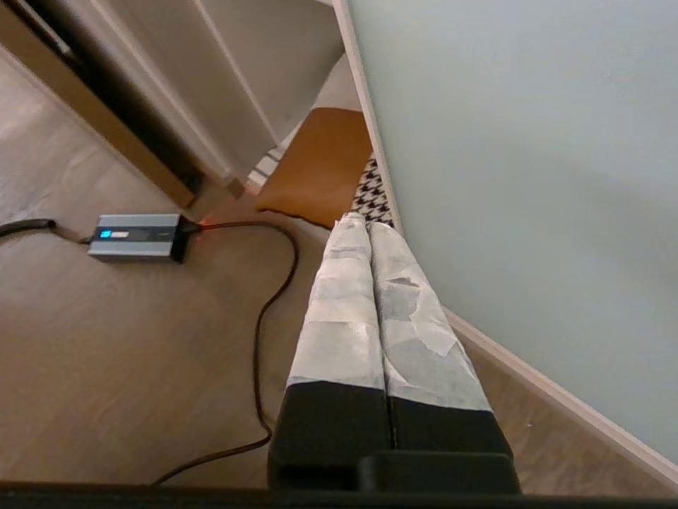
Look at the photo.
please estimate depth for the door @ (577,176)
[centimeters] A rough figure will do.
28 cm.
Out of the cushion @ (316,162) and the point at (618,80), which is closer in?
The point at (618,80).
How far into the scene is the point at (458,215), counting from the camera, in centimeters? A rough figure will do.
45 cm.
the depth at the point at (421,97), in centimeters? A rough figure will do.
33 cm.
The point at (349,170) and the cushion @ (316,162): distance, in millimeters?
67 mm.
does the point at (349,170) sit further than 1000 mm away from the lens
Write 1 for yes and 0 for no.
0
